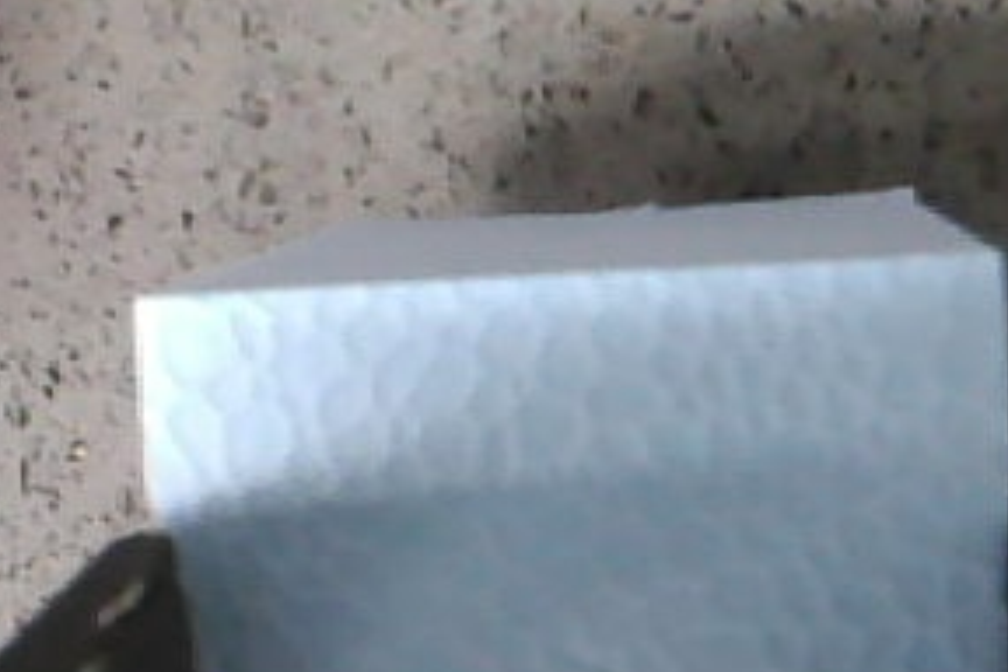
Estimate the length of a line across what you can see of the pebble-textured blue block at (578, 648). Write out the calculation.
Real span ≈ 5.0 cm
Edges: (204, 670), (1007, 623)
Span in pixels = √((1007 − 204)² + (670 − 623)²) = 804 px
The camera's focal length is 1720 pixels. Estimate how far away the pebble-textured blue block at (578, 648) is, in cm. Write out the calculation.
Depth = focal length × real span ÷ span in pixels = 1720 × 5.0 ÷ 804 = 10.7 cm
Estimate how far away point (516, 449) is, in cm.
10.6
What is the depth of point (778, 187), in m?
0.189
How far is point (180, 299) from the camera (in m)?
0.108
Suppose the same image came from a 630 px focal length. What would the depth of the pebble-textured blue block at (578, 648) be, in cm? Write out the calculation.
Depth = focal length × real span ÷ span in pixels = 630 × 5.0 ÷ 804 = 3.9 cm
